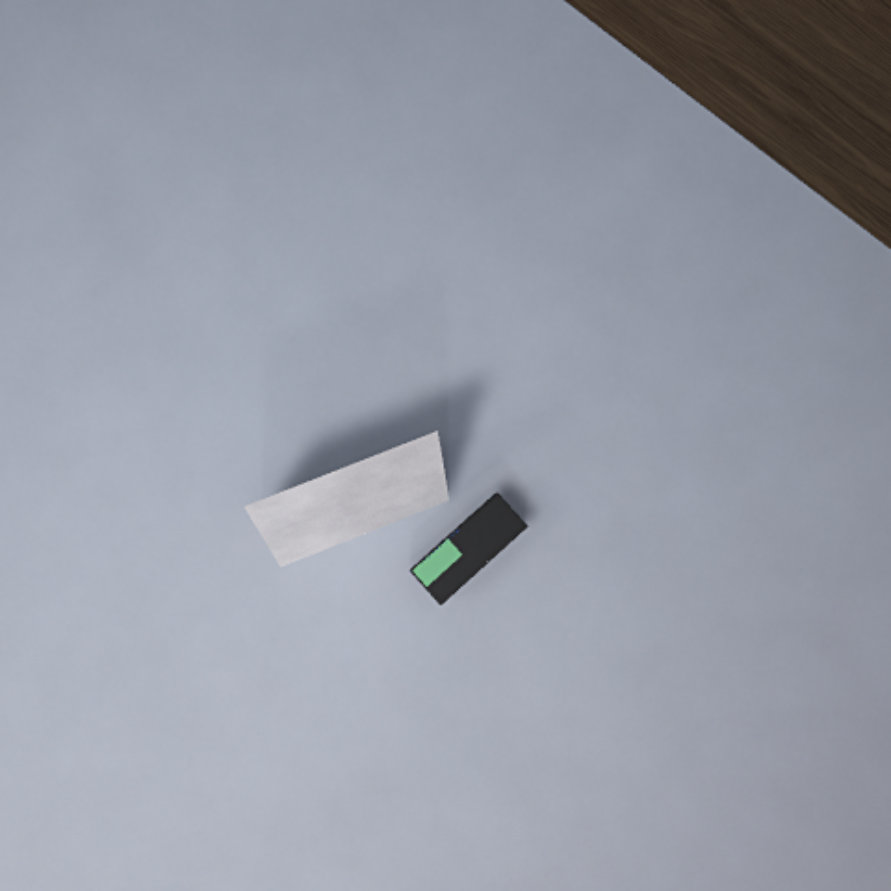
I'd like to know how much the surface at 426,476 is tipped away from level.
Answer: 65°
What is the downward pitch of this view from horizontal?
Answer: 81°
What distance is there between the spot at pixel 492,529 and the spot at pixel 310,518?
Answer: 4.2 inches
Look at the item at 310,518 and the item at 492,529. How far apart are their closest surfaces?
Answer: 0.6 inches
